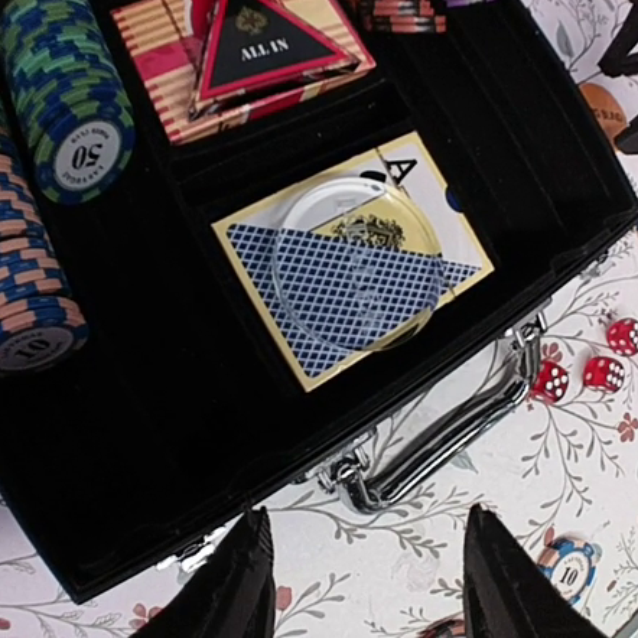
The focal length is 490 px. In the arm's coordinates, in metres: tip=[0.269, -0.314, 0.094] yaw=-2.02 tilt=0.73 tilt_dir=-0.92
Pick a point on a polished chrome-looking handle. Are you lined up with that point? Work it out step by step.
Polished chrome-looking handle: at (436, 445)
Going straight down, the gripper lands at: (303, 483)
Gap right in the picture: about 0.062 m
Gap up in the picture: about 0.005 m
Picture right, in the arm's axes = (cos(yaw), sin(yaw)) = (cos(-2.02), sin(-2.02)) = (-0.434, -0.901)
Picture up, in the arm's axes = (-sin(yaw), cos(yaw)) = (0.901, -0.434)
Move = gap right * picture right + gap up * picture up = 0.062 * (-0.434, -0.901) + 0.005 * (0.901, -0.434) = (-0.022, -0.058) m
New position = tip + move = (0.269, -0.314) + (-0.022, -0.058) = (0.247, -0.372) m
Distance to move = sqrt((-0.022)^2 + (-0.058)^2) = 0.062 m
Lined up (within 0.02 m)? 0.062 >= 0.02, so no
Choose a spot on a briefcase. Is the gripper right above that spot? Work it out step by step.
Briefcase: at (201, 380)
Going straight down, the gripper lands at: (303, 483)
Gap right in the picture: about -0.031 m
Gap up in the picture: about 0.032 m
Picture right, in the arm's axes = (cos(yaw), sin(yaw)) = (cos(-2.02), sin(-2.02)) = (-0.434, -0.901)
Picture up, in the arm's axes = (-sin(yaw), cos(yaw)) = (0.901, -0.434)
Move = gap right * picture right + gap up * picture up = -0.031 * (-0.434, -0.901) + 0.032 * (0.901, -0.434) = (0.042, 0.014) m
New position = tip + move = (0.269, -0.314) + (0.042, 0.014) = (0.311, -0.300) m
Distance to move = sqrt(0.042^2 + 0.014^2) = 0.044 m
Lined up (within 0.02 m)? 0.044 >= 0.02, so no
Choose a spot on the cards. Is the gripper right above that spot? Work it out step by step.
Cards: at (466, 259)
Going straight down, the gripper lands at: (303, 483)
Gap right in the picture: about 0.066 m
Gap up in the picture: about 0.079 m
Picture right, in the arm's axes = (cos(yaw), sin(yaw)) = (cos(-2.02), sin(-2.02)) = (-0.434, -0.901)
Picture up, in the arm's axes = (-sin(yaw), cos(yaw)) = (0.901, -0.434)
Move = gap right * picture right + gap up * picture up = 0.066 * (-0.434, -0.901) + 0.079 * (0.901, -0.434) = (0.043, -0.094) m
New position = tip + move = (0.269, -0.314) + (0.043, -0.094) = (0.312, -0.408) m
Distance to move = sqrt(0.043^2 + (-0.094)^2) = 0.103 m
Lined up (within 0.02 m)? 0.103 >= 0.02, so no
